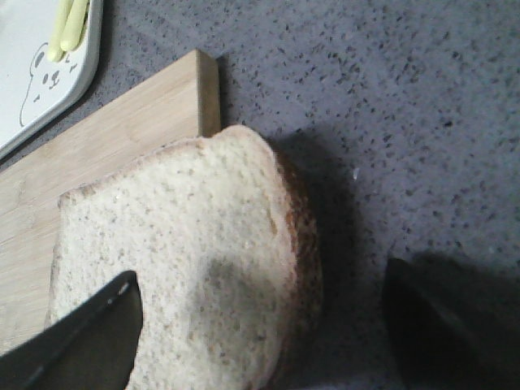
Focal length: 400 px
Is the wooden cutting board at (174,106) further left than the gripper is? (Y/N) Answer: Y
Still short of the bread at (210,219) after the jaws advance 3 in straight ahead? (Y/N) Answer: N
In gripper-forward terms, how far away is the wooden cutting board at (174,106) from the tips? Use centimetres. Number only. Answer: 11.0
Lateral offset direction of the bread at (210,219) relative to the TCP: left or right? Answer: left
